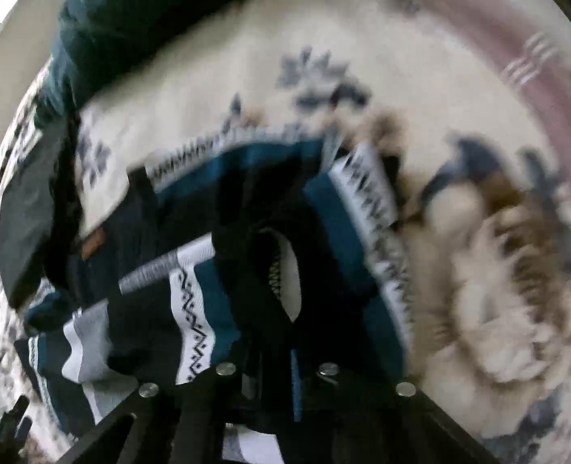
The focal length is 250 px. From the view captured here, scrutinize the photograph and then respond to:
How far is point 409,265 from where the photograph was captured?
13.3cm

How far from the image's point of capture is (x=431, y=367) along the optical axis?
4.64 inches

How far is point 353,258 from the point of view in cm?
11.9

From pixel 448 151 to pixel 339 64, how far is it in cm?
11.7

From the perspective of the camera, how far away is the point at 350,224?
0.393 ft

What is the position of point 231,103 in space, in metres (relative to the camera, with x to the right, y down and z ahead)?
(-0.046, -0.117, 0.199)

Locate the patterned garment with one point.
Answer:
(205, 305)

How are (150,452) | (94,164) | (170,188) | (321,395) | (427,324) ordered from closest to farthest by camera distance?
(150,452), (321,395), (427,324), (170,188), (94,164)

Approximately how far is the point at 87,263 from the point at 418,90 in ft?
1.198

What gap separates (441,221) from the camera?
0.436ft

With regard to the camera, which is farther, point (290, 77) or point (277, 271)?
point (290, 77)

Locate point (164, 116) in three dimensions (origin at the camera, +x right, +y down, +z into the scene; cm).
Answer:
(-12.5, -12.5, 22.0)

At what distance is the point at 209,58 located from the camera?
22.1cm

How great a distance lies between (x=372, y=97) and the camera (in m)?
0.169

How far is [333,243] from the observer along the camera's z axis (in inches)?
4.81

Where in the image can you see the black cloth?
[31, 223]

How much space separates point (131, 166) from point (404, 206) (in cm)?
25.2

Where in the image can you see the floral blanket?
(502, 297)

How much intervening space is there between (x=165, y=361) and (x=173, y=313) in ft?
0.136

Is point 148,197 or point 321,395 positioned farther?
point 148,197
